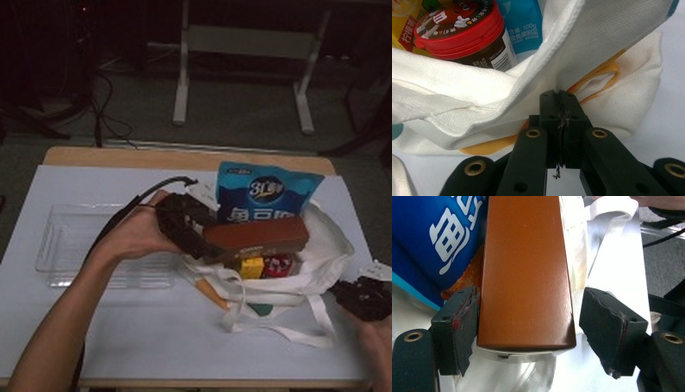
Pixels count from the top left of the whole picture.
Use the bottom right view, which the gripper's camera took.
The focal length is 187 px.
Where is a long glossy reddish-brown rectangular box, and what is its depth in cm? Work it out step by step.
Location: (525, 272)
Edge pixels: (483, 271), (568, 271)
Apparent size = 568 - 483 = 85 px
True size ≈ 5.1 cm
Distance = focal length · true size / apparent size = 187 · 5.1 / 85 = 11.2 cm
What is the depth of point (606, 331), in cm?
8.0
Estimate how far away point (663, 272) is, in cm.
104.3
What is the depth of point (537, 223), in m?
0.134
